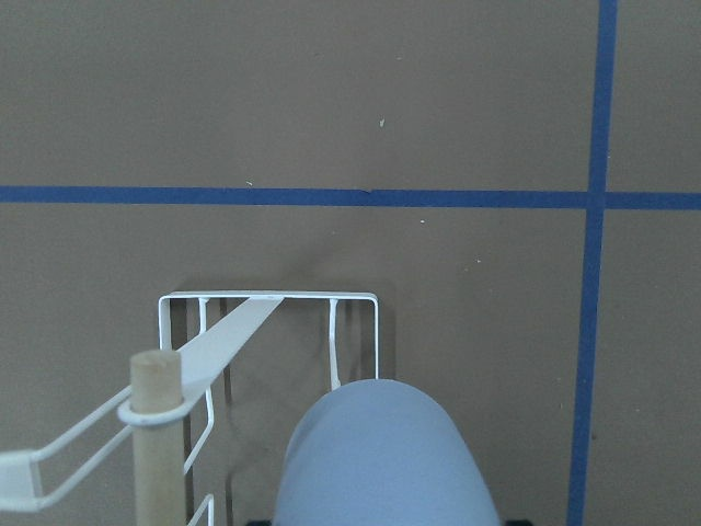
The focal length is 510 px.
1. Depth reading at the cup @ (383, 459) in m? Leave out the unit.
0.132
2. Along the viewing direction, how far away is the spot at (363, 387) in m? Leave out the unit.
0.167
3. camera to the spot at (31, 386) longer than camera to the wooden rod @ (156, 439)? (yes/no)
yes
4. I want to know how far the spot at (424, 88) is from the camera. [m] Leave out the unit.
0.300
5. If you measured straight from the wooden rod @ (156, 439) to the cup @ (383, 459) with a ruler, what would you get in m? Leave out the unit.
0.065
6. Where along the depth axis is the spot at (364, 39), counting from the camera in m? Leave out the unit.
0.298
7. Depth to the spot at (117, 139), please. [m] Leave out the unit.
0.313
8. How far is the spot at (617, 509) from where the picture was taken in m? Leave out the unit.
0.322
